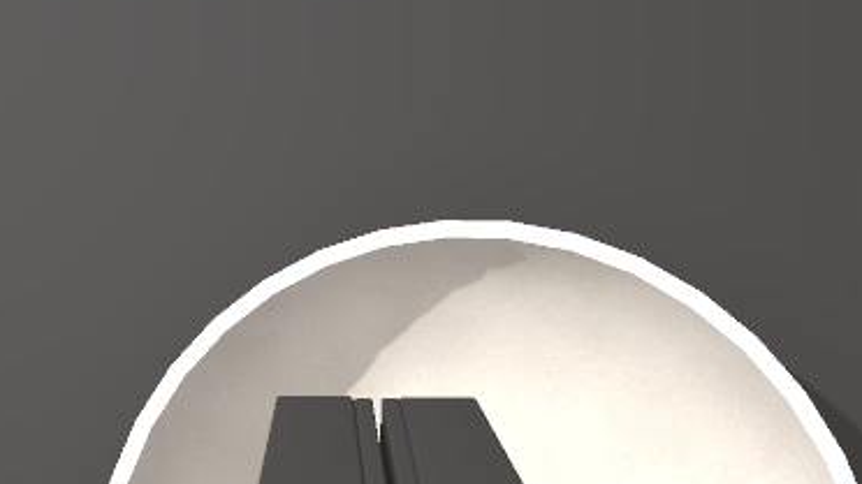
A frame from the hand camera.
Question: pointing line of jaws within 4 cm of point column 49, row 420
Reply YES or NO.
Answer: NO

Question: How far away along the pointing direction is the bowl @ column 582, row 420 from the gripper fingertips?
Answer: Around 7 cm

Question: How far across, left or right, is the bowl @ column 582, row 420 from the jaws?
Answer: Right by 5 cm

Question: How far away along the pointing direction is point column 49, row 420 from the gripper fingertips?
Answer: Around 10 cm

